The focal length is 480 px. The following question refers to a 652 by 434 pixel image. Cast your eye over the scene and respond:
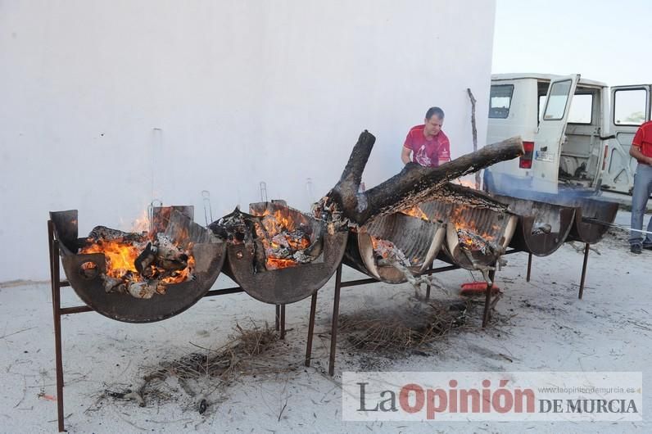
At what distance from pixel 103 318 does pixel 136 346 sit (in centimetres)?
58

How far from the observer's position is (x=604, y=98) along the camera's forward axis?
729 cm

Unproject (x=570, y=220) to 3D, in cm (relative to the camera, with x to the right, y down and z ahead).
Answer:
(180, 3, 350)

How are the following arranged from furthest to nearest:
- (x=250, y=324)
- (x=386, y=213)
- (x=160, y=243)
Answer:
1. (x=250, y=324)
2. (x=386, y=213)
3. (x=160, y=243)

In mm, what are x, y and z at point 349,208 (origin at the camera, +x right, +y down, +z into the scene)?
(134, -49, 2740)

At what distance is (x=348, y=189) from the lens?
9.26 feet

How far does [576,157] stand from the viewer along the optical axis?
312 inches

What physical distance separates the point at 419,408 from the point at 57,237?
2.02m

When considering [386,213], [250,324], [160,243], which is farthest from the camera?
[250,324]

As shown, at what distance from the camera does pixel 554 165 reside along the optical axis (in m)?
6.37

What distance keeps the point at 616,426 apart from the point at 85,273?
265 centimetres

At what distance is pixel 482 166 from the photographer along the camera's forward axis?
298 cm

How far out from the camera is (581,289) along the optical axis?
13.7 feet

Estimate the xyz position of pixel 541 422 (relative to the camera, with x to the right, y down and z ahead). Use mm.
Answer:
(1114, 1059, 2459)

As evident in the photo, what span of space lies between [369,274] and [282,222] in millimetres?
707

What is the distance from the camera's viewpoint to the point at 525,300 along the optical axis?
13.6 ft

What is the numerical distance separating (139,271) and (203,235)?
1.61 ft

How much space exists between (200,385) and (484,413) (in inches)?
60.7

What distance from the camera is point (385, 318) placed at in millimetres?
3631

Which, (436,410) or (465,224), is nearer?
(436,410)

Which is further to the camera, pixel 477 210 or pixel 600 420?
pixel 477 210

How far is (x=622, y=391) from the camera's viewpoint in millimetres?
2744

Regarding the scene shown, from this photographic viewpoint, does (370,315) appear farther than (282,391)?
Yes
